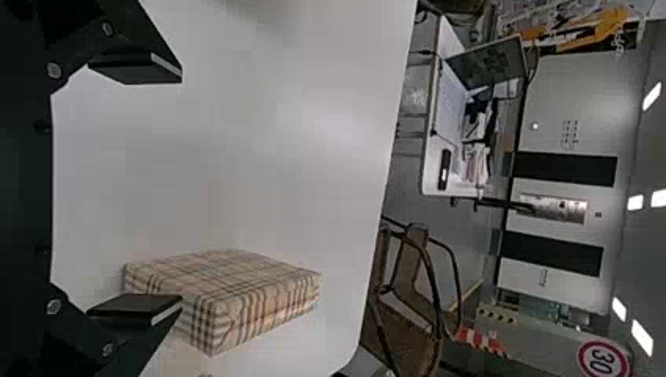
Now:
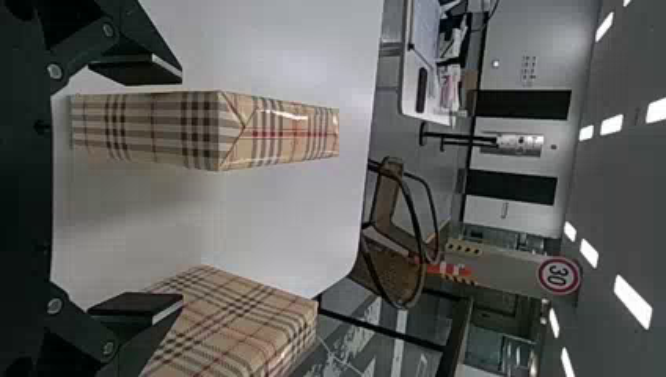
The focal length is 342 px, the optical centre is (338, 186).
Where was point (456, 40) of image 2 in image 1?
[481, 123]
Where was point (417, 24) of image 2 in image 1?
[440, 111]
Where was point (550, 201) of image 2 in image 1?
[595, 273]
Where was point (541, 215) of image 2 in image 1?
[585, 287]
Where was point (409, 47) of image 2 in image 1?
[431, 133]
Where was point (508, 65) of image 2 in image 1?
[548, 128]
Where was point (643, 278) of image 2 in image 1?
out of view
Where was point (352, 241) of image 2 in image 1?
[352, 335]
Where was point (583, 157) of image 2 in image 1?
[632, 229]
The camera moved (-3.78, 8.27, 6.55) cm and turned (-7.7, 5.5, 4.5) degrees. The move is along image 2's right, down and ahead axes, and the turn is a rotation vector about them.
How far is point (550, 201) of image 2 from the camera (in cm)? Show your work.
In image 1: (595, 273)
Lens distortion: small
Corrected for the turn = (595, 273) rotated by (7.7, -5.5, -4.5) degrees = (546, 204)
Shift in x = 546 - 550 = -4 px, too small to triangulate
Depth by eye ≈ 881.4 cm
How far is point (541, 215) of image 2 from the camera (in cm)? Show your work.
In image 1: (585, 287)
Lens distortion: small
Corrected for the turn = (585, 287) rotated by (7.7, -5.5, -4.5) degrees = (538, 218)
Shift in x = 538 - 541 = -3 px, too small to triangulate
Depth by eye ≈ 894.8 cm
